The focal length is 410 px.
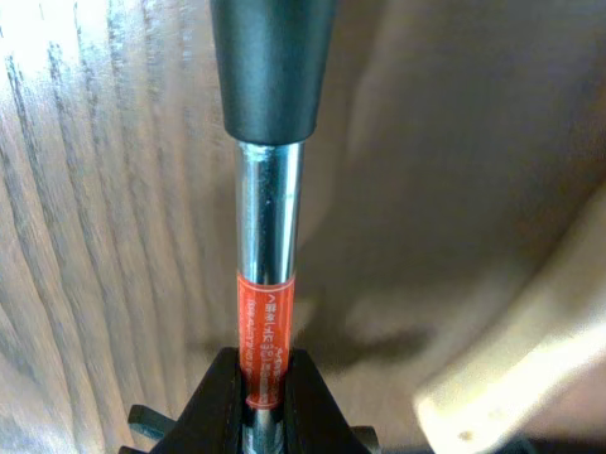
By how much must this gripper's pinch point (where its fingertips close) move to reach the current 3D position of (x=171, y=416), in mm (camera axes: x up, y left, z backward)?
(-33, 37, -45)

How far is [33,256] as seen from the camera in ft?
0.314

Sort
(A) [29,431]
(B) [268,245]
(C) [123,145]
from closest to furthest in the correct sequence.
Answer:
(B) [268,245]
(C) [123,145]
(A) [29,431]

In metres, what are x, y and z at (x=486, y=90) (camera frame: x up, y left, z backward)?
(0.030, -0.040, -0.093)

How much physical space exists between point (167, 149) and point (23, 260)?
0.158ft

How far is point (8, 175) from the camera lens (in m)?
0.084

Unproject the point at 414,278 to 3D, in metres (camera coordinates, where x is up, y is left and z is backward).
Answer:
(-0.015, -0.032, -0.121)

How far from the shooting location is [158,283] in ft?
0.349

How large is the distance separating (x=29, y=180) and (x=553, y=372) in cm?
15.6

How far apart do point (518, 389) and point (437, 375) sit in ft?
0.083

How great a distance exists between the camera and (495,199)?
0.361 feet

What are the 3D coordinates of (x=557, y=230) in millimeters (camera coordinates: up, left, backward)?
(-1, -70, -120)

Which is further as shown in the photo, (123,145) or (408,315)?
(408,315)

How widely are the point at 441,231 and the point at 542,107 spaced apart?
0.121 feet

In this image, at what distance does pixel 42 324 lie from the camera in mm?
108

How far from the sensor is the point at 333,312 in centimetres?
12.4

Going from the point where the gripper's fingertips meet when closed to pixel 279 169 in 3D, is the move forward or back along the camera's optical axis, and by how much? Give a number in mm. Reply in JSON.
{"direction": "back", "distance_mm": 37}

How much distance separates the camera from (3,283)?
0.099 meters

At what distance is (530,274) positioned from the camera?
0.420ft

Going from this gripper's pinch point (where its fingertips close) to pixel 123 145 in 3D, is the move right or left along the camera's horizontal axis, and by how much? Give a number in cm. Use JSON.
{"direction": "left", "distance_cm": 3.0}

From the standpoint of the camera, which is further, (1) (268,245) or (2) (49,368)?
(2) (49,368)

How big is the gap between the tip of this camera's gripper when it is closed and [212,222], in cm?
3.8

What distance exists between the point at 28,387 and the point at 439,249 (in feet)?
0.431

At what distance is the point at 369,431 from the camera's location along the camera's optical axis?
0.386 feet

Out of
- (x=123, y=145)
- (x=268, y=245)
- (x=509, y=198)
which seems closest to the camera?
(x=268, y=245)

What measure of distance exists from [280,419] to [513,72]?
91 millimetres

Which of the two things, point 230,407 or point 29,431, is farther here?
point 29,431
